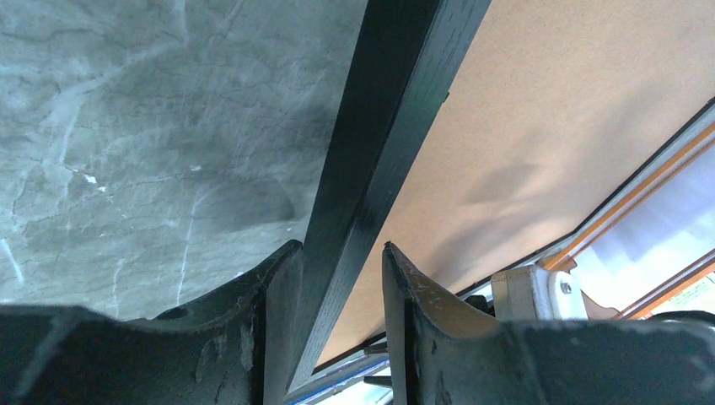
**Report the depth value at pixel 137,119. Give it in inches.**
3.6 inches

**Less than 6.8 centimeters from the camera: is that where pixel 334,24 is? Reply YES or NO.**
NO

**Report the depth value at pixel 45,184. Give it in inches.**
3.6 inches

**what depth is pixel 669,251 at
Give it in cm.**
71.2 centimeters

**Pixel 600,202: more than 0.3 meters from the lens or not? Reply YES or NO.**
YES

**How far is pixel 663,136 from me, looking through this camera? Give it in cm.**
36.6 centimeters

